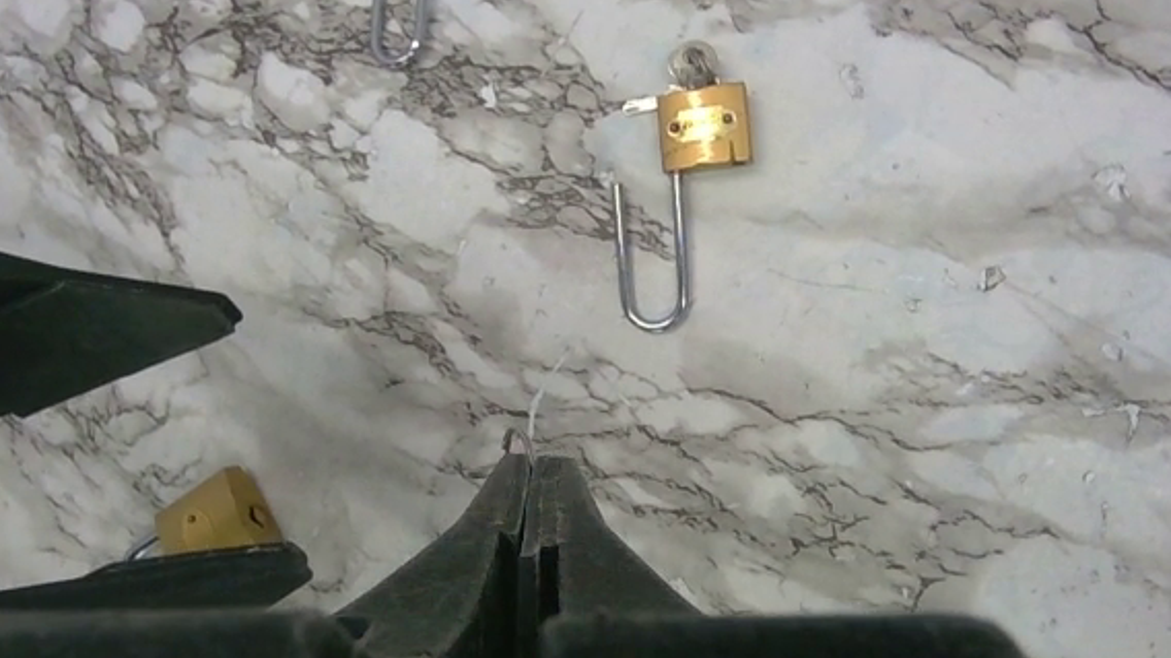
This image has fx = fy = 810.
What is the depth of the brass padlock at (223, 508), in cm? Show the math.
Physical size ≈ 4.3 cm
Edge pixels: (157, 517), (265, 503)
Size in pixels = √((265 - 157)² + (517 - 503)²) = 109 px
Depth = focal length × physical size / size in pixels = 810 × 4.3 / 109 = 32.0 cm
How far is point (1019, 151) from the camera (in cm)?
25.5
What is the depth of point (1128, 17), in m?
0.249
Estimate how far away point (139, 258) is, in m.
0.338
